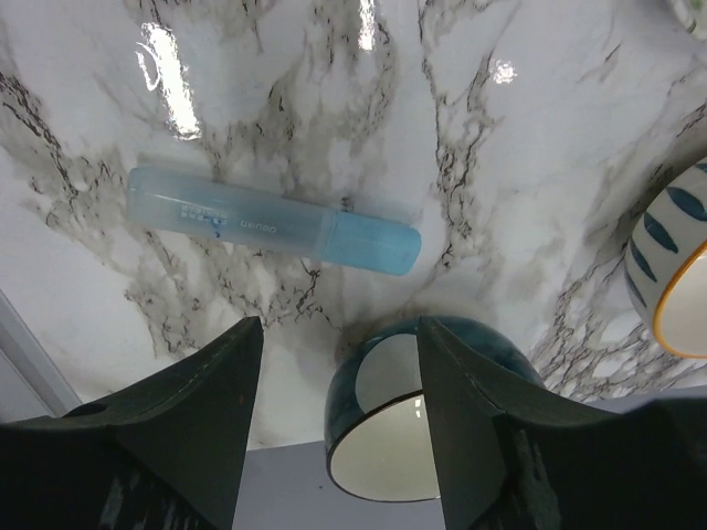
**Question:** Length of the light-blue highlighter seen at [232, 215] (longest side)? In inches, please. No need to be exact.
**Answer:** approximately 5in

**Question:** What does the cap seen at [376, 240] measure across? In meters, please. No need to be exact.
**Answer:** approximately 0.02m

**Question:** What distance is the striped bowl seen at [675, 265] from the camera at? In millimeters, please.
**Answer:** approximately 170mm

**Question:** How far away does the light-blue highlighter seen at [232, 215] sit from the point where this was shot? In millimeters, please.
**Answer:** approximately 165mm

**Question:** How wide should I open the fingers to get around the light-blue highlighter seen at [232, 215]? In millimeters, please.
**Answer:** approximately 21mm

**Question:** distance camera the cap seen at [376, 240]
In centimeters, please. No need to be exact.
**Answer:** approximately 18cm

